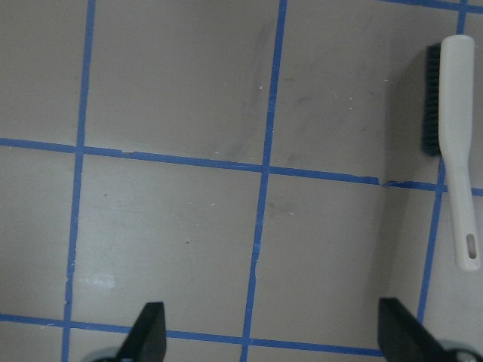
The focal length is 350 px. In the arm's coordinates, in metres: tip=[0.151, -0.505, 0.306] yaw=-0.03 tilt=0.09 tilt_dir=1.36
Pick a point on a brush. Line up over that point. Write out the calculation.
Brush: pixel (450, 60)
Spot straight below the gripper: (250, 222)
Gap right in the picture ≈ 0.236 m
Gap up in the picture ≈ 0.193 m
Picture right, in the arm's axes = (cos(yaw), sin(yaw)) = (cos(-0.03), sin(-0.03)) = (1.000, -0.030)
Picture up, in the arm's axes = (-sin(yaw), cos(yaw)) = (0.030, 1.000)
Move = gap right × picture right + gap up × picture up = 0.236 × (1.000, -0.030) + 0.193 × (0.030, 1.000) = (0.242, 0.186) m
Goal = tip + move = (0.151, -0.505) + (0.242, 0.186) = (0.393, -0.319) m
Distance to move = √(0.242² + 0.186²) = 0.305 m
Already lined up (within 0.02 m)? 0.305 ≥ 0.02, so no
